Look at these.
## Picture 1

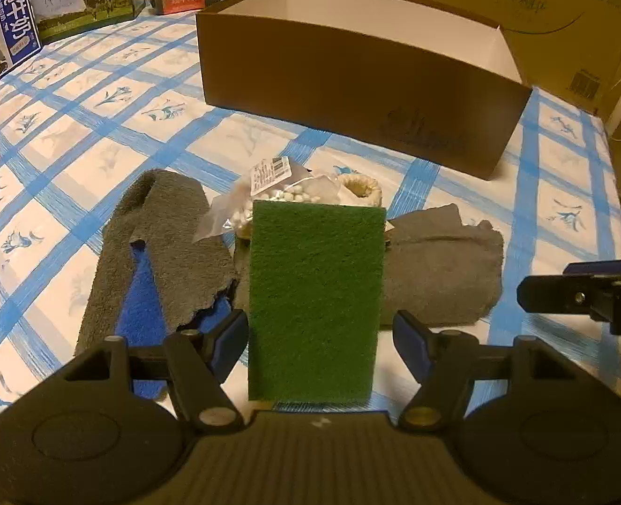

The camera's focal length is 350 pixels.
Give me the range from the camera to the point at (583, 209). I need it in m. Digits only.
0.319
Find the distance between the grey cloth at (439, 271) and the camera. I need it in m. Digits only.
0.227
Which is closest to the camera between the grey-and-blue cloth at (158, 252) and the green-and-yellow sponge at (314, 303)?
green-and-yellow sponge
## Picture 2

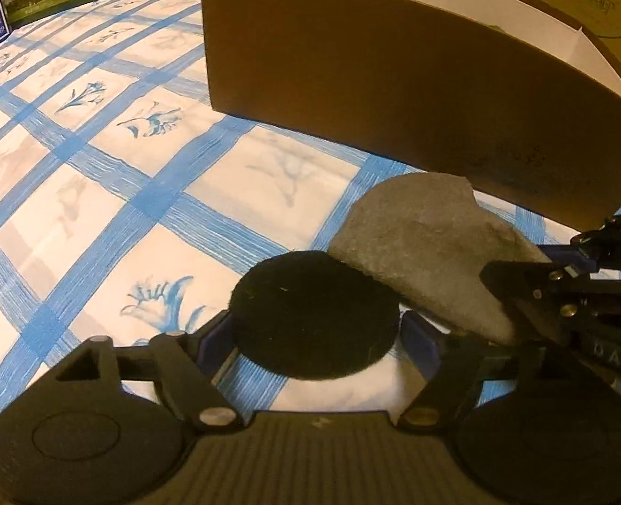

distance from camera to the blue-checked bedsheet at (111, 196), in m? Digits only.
0.208
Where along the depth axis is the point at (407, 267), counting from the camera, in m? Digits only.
0.171
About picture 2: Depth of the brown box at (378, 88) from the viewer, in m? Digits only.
0.201
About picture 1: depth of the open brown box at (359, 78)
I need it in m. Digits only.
0.297
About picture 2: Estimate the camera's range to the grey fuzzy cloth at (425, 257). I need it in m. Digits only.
0.171
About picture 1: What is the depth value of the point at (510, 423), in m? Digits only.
0.053
